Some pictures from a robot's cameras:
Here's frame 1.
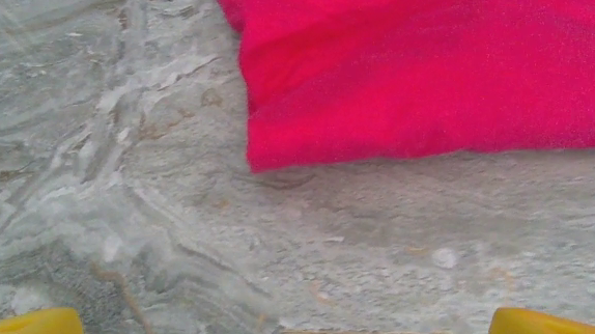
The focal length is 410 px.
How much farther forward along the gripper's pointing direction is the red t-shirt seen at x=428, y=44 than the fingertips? roughly 14 cm
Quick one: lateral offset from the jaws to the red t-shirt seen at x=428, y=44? 7 cm right
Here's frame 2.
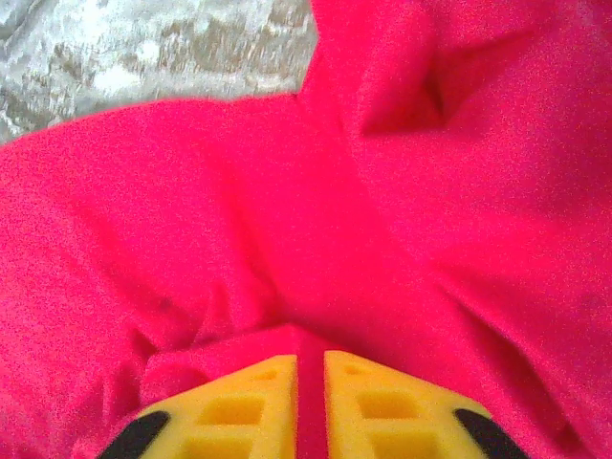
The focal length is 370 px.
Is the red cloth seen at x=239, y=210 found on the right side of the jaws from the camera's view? no
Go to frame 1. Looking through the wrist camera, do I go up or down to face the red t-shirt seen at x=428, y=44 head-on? up
